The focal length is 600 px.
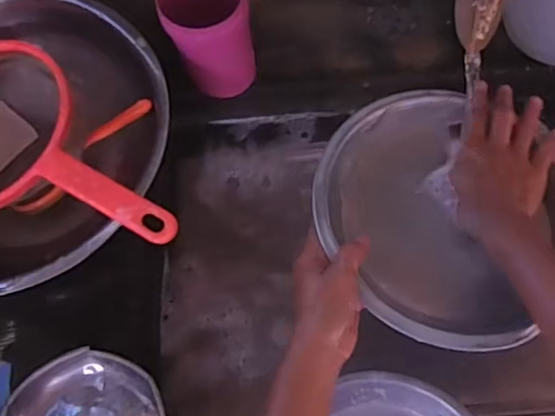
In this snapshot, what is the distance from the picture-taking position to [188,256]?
72.3cm

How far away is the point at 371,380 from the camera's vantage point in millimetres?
561

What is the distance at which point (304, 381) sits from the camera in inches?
16.80

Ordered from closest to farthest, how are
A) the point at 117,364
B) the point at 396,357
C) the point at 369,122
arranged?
1. the point at 369,122
2. the point at 117,364
3. the point at 396,357

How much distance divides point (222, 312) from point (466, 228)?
31.6 centimetres

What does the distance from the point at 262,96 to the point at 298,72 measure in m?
0.057

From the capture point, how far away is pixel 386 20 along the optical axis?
69.7 cm

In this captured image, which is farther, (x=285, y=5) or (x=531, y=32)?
(x=285, y=5)

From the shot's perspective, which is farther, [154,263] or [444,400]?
[154,263]

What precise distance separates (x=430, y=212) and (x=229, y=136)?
0.331 metres

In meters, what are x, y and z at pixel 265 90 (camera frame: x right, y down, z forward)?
(-0.014, -0.152, 0.781)

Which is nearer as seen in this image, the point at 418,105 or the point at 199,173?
the point at 418,105

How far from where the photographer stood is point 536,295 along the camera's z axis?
0.426 m

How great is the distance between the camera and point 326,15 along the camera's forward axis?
28.35 inches

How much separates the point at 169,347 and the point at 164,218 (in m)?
0.199

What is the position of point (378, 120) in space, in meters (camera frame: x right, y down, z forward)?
(0.089, -0.078, 0.524)

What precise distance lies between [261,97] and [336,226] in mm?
329

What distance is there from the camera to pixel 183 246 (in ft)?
2.387

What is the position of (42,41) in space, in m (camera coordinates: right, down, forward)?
(-0.257, -0.184, 0.689)

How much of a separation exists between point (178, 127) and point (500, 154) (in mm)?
417

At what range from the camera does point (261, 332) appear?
0.690 metres

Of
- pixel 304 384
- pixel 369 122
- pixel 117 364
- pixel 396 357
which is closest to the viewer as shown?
pixel 304 384

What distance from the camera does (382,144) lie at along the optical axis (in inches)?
20.57
